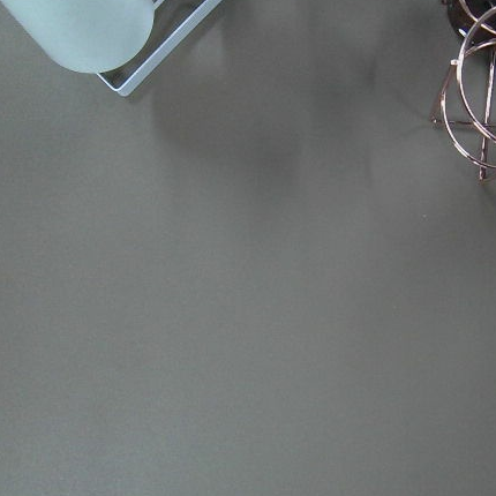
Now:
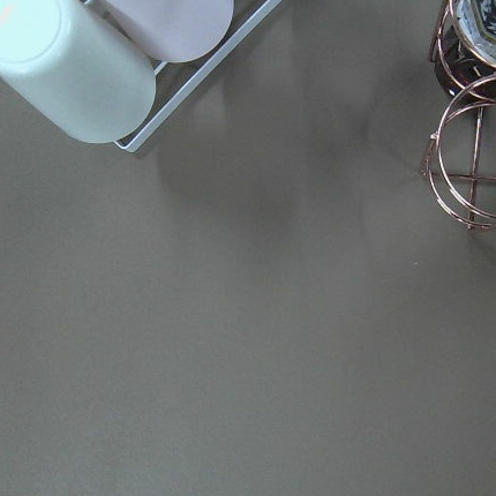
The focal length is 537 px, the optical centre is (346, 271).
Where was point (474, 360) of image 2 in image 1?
[485, 317]
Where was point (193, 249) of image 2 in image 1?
[189, 200]
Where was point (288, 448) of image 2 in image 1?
[289, 410]
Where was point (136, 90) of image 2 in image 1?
[134, 12]
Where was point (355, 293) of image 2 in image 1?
[361, 247]
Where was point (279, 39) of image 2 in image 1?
out of view
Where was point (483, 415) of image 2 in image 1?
[494, 375]
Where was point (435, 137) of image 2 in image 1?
[456, 64]
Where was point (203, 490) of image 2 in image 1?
[198, 455]
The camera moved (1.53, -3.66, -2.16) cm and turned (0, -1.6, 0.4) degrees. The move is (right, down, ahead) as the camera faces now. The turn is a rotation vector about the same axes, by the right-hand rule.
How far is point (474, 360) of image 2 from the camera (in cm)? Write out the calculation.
In image 1: (485, 317)
Lens distortion: small
Without the rotation = (485, 317) rotated by (0, 1.6, -0.4) degrees = (501, 316)
Shift in y = 316 - 360 = -44 px
Pixels from centre = 316 - 271 = 45 px
Depth = (focal length * move down - pixels from centre * move ahead) / shift = (537 * (-3.66) - 45 * (-2.16)) / (-44) = (-1965.42 - (-97.2)) / (-44) = -1868.22 / (-44) = 42.5 cm
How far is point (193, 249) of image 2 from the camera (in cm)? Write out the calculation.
In image 1: (189, 200)
Lens distortion: small
Without the rotation = (189, 200) rotated by (0, 1.6, -0.4) degrees = (205, 202)
Shift in y = 202 - 249 = -47 px
Pixels from centre = 202 - 271 = -69 px
Depth = (focal length * move down - pixels from centre * move ahead) / shift = (537 * (-3.66) - (-69) * (-2.16)) / (-47) = (-1965.42 - 149.04) / (-47) = -2114.46 / (-47) = 45.0 cm
